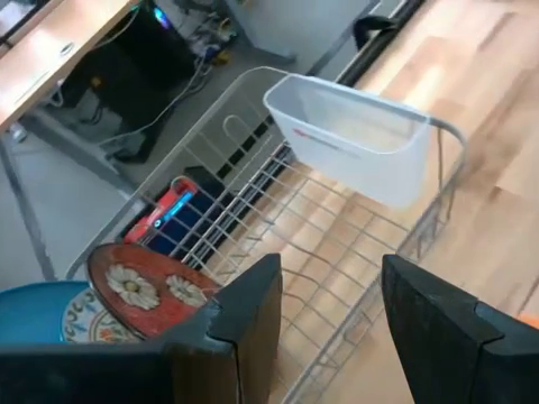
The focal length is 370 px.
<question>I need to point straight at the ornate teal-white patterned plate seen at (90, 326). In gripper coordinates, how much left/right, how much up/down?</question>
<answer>0.209 m left, 0.169 m down</answer>
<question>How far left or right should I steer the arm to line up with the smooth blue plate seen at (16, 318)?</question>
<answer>0.273 m left</answer>
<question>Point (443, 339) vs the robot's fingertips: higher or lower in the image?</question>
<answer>lower</answer>
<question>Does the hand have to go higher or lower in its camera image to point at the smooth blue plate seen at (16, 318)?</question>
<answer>down</answer>
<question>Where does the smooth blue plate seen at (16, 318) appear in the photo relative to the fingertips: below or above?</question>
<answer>below</answer>
